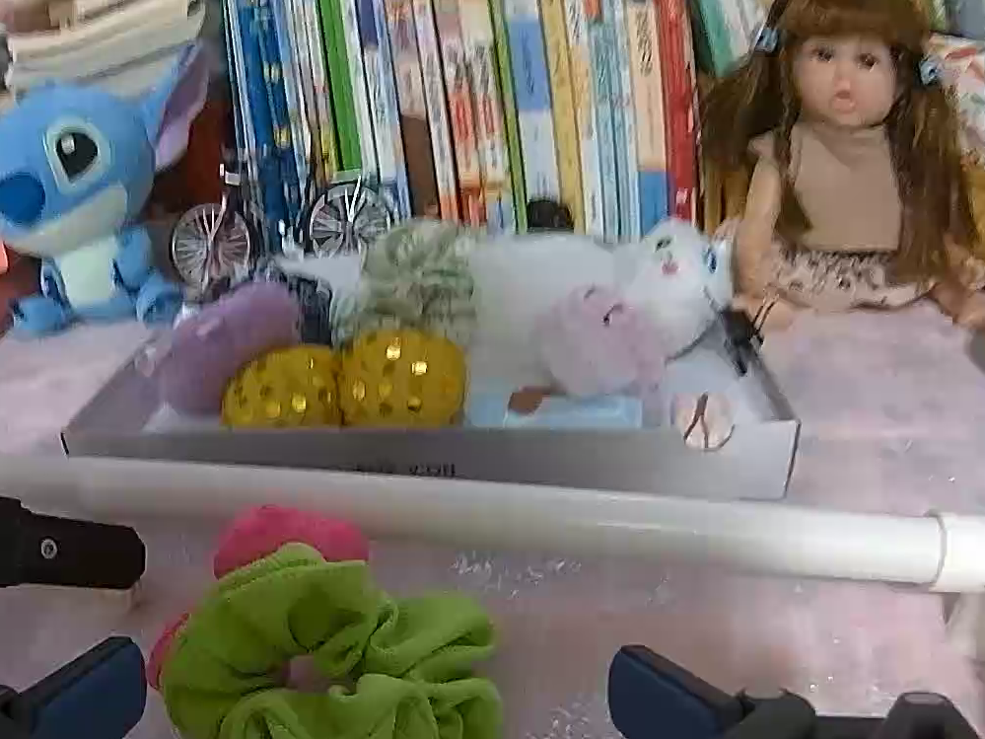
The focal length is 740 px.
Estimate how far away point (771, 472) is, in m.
0.248
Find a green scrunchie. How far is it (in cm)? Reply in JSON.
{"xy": [417, 714], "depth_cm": 16.9}
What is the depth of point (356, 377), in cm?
31.2
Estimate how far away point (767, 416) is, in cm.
26.8
